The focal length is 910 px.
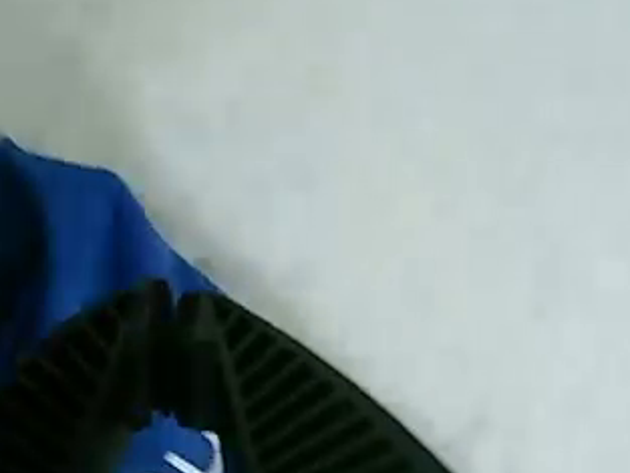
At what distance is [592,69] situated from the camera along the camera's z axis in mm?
232

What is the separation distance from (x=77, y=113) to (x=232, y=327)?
10.1cm

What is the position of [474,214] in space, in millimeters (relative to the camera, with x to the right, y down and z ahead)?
(39, -6, 226)

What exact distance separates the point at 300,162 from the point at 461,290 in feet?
0.165

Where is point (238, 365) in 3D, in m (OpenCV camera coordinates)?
(-0.010, 0.016, 0.116)

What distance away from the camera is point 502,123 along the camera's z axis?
0.227 metres

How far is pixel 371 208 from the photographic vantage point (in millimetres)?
220

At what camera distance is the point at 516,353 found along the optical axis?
22.9 centimetres

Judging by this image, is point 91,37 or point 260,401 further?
point 91,37

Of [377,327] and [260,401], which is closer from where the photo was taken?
[260,401]

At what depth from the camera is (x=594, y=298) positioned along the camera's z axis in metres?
0.233

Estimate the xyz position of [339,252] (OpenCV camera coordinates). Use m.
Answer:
(0.006, 0.004, 0.219)

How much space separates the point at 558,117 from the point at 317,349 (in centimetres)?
8.3

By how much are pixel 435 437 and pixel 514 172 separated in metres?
0.067

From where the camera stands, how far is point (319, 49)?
0.711 feet

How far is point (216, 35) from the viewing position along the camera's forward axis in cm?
21.2

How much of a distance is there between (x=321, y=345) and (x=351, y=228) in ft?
0.094

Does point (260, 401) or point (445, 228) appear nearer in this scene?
point (260, 401)

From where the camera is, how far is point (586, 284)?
232 millimetres

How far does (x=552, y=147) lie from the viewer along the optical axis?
0.230 metres

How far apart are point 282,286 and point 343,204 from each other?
0.97 inches
